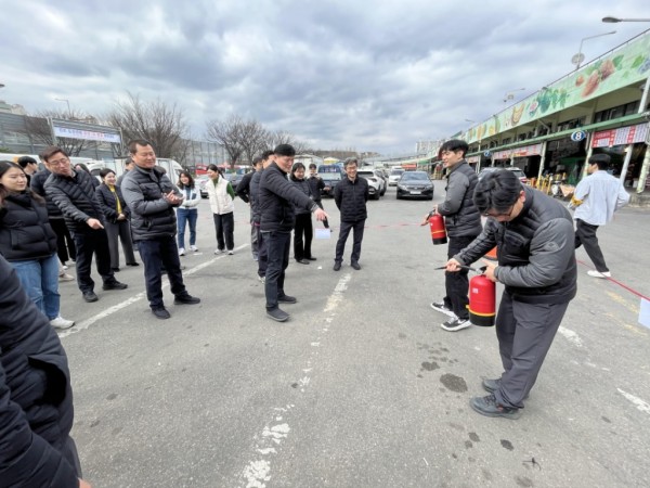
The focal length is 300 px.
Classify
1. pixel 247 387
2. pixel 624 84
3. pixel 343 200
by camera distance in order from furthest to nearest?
pixel 624 84, pixel 343 200, pixel 247 387

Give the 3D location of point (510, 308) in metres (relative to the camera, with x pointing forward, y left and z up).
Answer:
(2.24, -1.37, -0.47)

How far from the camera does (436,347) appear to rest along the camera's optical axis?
3.04 m

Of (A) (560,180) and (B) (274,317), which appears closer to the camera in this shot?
(B) (274,317)

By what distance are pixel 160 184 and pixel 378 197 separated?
15.1m

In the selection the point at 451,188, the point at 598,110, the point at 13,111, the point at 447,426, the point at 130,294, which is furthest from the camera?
the point at 13,111

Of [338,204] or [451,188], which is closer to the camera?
[451,188]

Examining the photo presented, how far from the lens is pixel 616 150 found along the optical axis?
1956 centimetres

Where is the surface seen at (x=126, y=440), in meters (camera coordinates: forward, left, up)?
(1.99, 1.30, -1.28)

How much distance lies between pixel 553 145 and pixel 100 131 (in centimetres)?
3182

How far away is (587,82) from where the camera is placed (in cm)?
1611

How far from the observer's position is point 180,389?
8.07 feet

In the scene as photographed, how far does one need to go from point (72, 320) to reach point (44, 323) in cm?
333

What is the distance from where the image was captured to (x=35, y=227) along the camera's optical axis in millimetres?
3131

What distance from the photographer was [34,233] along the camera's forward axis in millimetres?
3119

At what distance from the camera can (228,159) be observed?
49.9 meters

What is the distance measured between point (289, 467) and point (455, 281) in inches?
96.6

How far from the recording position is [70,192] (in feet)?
13.3

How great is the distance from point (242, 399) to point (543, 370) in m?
2.60

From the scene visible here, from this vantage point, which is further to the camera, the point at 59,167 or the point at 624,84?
the point at 624,84

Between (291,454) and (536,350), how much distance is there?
1.74 m

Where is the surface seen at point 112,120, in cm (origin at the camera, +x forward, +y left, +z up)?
(2430, 1700, 982)

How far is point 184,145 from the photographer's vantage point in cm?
3197
